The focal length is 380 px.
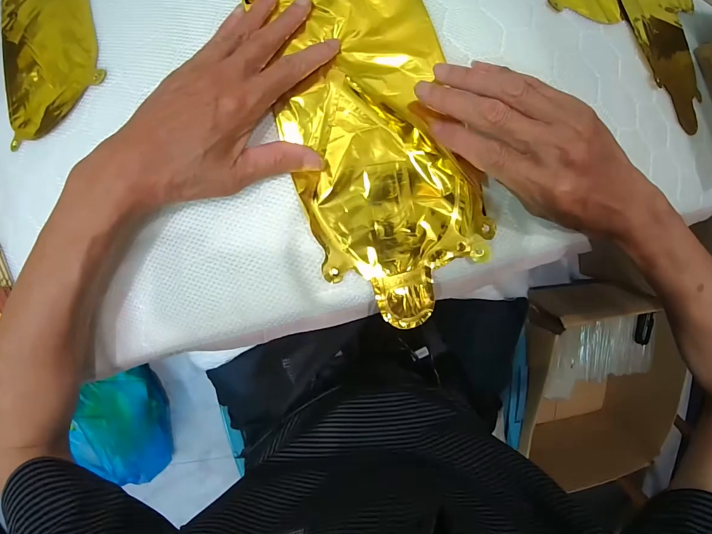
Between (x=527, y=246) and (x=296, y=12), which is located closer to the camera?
(x=296, y=12)

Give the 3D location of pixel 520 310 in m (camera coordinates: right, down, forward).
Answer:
(0.226, 0.054, 0.477)

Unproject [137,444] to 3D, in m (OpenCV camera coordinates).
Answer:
(-0.520, 0.413, 0.710)

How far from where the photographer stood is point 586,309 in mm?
623

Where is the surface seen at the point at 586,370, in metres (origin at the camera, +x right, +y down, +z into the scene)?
(0.592, 0.242, 0.798)

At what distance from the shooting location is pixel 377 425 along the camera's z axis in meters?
0.34

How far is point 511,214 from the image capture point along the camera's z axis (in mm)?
264

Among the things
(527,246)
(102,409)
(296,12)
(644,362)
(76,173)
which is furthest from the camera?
(644,362)

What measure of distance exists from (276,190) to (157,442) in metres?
0.90

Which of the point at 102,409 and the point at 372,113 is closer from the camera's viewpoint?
the point at 372,113

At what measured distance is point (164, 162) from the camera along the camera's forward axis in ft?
0.64

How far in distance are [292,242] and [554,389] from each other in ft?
2.70

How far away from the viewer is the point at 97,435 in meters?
0.62

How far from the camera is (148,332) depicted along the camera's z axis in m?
0.26

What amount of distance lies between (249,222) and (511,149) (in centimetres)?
17.9

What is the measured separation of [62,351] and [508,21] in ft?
1.36

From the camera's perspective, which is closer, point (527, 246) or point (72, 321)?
point (72, 321)

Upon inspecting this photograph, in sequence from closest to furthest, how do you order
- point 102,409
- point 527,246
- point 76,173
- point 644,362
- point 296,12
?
point 76,173 → point 296,12 → point 527,246 → point 102,409 → point 644,362

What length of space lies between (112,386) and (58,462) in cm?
65.1

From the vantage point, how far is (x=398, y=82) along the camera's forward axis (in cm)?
24.6

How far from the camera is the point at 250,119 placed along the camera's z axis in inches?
8.45

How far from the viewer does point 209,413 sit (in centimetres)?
96.2

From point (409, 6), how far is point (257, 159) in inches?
6.68
